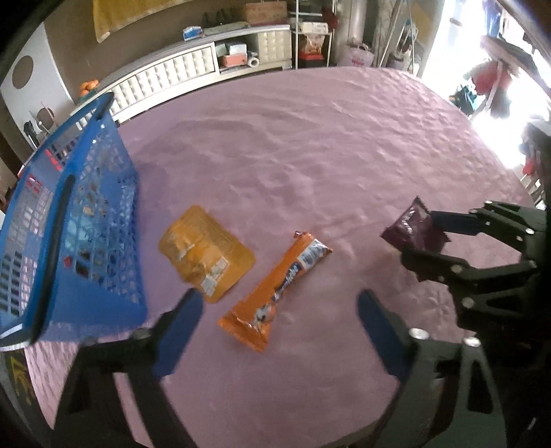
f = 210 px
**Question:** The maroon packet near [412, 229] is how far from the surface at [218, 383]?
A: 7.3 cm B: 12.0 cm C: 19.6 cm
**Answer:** C

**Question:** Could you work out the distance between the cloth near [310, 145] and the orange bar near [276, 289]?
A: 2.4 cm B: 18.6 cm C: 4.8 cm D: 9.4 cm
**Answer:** B

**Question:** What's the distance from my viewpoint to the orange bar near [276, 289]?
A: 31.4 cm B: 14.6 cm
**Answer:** B

